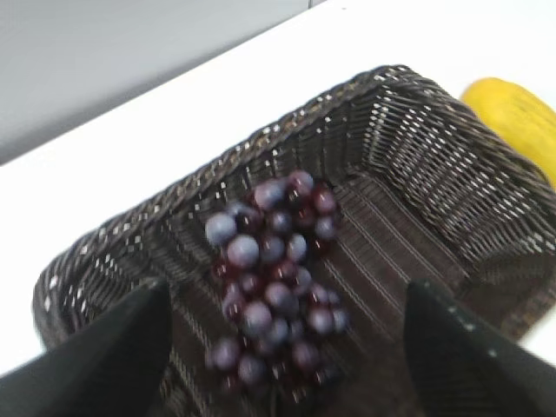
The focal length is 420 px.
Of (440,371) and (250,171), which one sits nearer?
(440,371)

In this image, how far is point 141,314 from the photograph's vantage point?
0.320 feet

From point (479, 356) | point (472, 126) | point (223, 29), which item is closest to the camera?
point (479, 356)

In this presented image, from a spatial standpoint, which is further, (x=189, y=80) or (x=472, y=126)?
(x=189, y=80)

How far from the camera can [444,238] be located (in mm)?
339

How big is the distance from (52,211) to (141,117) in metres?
0.107

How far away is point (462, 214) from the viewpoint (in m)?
0.307

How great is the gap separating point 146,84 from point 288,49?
5.60 inches

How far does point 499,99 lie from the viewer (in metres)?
0.331

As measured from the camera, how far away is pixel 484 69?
432 mm

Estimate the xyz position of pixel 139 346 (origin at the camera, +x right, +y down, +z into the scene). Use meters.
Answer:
(-0.032, 0.034, 0.097)

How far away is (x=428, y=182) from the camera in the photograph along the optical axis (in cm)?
31.4

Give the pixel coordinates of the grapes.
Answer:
(274,277)

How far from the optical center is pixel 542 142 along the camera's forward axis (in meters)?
0.317

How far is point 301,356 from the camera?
0.931 feet

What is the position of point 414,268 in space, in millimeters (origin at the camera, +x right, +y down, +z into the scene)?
(105, 56, 336)

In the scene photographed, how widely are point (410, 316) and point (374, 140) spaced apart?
0.738 feet

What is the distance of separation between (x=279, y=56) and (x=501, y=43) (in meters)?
0.235
